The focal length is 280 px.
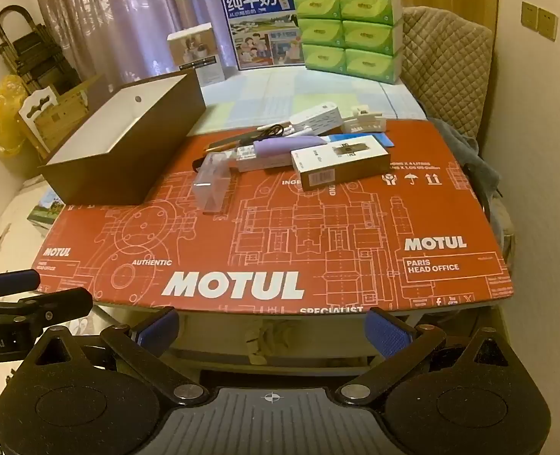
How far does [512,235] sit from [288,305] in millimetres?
824

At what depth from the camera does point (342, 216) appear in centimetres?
38.1

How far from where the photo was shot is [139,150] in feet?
1.456

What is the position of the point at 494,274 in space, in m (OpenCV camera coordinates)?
(0.273, 0.055, 0.283)

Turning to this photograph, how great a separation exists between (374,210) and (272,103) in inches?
15.68

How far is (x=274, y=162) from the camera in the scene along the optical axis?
18.26 inches

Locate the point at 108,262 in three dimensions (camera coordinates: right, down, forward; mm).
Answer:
(-267, 52, 386)

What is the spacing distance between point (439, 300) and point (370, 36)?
0.623m

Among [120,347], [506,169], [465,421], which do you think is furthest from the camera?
[506,169]

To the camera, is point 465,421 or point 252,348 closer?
point 465,421

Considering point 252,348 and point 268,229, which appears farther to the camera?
point 252,348

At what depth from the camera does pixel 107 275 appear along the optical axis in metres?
0.370

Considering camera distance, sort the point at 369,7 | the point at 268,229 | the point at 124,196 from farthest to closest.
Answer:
the point at 369,7
the point at 124,196
the point at 268,229

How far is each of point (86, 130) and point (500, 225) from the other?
1.176m

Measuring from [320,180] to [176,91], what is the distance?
37.0cm

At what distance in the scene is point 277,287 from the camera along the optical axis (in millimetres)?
325

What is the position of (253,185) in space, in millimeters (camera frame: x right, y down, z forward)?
(-42, -67, 449)

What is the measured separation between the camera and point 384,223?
36.3cm

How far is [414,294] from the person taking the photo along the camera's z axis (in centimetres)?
29.1

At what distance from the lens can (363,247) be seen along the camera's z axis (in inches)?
13.51

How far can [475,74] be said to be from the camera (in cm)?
71.2

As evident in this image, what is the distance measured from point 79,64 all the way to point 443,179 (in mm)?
2353

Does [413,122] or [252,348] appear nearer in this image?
[413,122]
